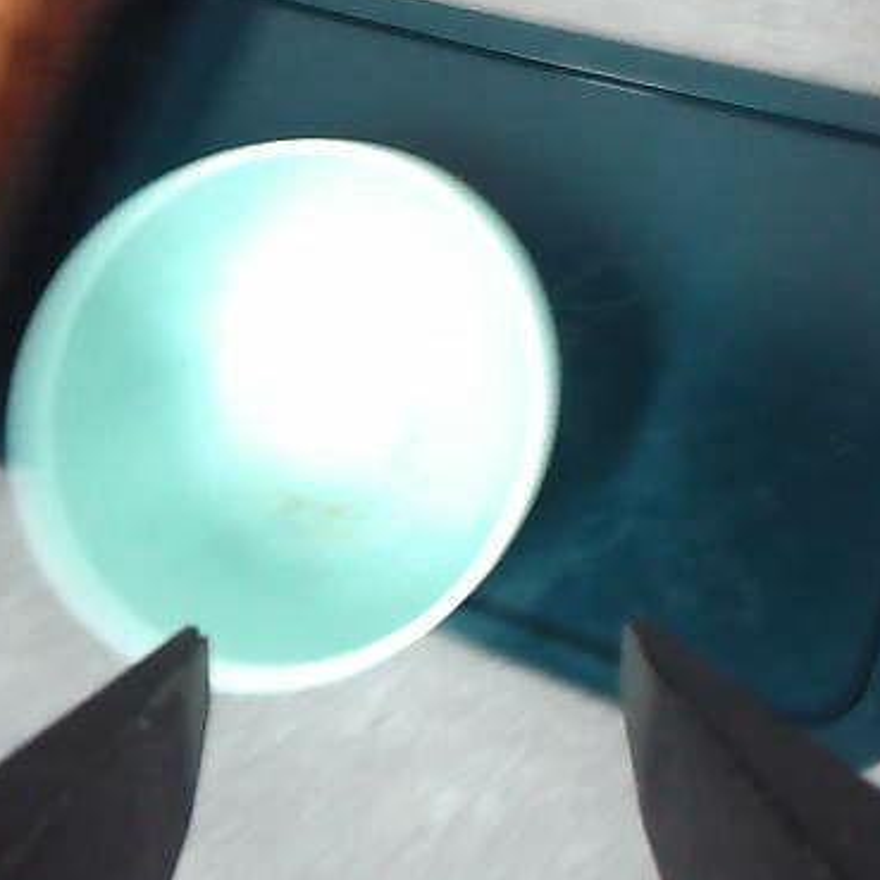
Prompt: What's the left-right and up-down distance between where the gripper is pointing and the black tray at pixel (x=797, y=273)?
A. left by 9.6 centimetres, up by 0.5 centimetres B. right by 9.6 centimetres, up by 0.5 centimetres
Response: B

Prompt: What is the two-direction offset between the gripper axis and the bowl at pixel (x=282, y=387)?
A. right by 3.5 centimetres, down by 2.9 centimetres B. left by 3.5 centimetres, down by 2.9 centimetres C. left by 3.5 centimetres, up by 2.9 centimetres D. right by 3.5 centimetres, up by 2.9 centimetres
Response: B

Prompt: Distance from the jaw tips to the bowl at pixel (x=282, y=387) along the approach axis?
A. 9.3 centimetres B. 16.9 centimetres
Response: B

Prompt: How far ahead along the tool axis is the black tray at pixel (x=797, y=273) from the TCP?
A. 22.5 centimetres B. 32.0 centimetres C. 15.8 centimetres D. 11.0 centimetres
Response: C

